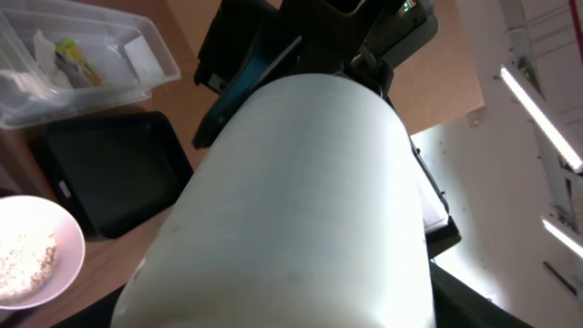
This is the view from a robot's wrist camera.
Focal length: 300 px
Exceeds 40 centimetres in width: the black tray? No.
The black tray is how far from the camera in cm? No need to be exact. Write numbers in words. Fifty-two centimetres.
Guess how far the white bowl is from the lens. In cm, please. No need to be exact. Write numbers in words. Thirty-four centimetres.
